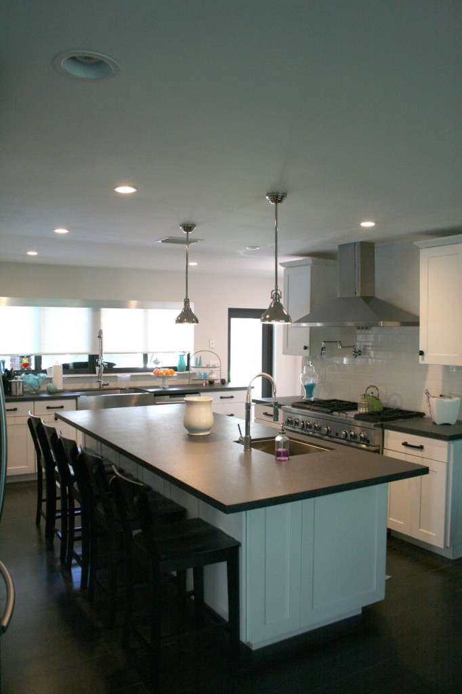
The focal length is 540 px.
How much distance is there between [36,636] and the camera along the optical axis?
2.81m

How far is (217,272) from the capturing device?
24.5 feet

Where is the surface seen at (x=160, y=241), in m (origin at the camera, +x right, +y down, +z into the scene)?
(-0.63, -0.94, 4.86)

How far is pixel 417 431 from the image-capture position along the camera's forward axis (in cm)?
402

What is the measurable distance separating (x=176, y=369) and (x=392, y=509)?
377 cm

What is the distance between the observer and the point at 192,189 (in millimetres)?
3150

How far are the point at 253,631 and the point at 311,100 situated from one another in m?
2.27

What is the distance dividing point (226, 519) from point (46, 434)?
1800mm

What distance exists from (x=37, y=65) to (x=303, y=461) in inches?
86.0

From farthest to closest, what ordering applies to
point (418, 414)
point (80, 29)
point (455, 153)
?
1. point (418, 414)
2. point (455, 153)
3. point (80, 29)

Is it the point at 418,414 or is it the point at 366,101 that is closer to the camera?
the point at 366,101

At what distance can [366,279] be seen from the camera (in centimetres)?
507

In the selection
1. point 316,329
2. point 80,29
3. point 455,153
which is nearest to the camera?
point 80,29

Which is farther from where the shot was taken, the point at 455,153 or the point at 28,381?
the point at 28,381

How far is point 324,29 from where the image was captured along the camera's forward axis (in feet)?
4.85

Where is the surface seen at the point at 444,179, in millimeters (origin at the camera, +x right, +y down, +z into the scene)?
(1132, -887, 2895)

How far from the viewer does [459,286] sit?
4.15m

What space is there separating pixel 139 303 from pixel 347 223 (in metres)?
3.59

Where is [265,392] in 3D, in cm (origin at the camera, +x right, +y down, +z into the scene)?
(53, 70, 837)

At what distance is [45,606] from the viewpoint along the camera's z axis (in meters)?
3.12

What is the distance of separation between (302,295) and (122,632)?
3801 millimetres

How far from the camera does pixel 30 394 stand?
596cm
